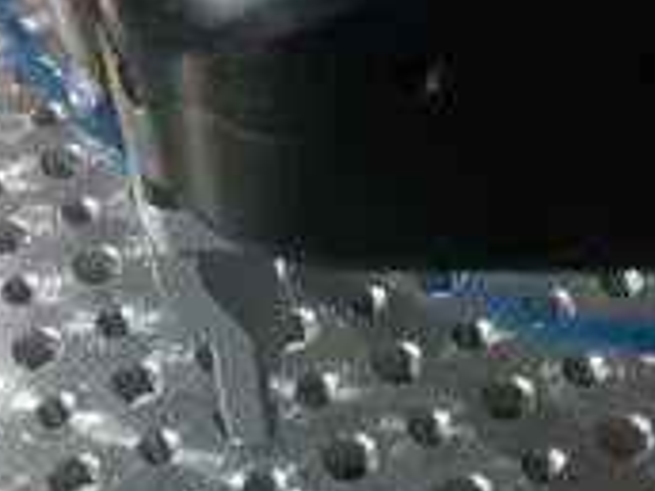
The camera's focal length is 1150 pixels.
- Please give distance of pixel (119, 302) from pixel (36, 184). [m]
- Around 0.036 metres, point to point.
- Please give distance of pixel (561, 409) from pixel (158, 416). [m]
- Around 0.068 metres, point to point.
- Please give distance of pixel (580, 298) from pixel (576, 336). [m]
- Around 0.008 metres, point to point.
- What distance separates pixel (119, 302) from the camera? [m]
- Pixel (119, 302) sits about 0.211 metres away.
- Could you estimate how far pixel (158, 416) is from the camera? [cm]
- About 19.5 centimetres from the camera.
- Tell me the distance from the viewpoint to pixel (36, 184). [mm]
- Around 232 millimetres.
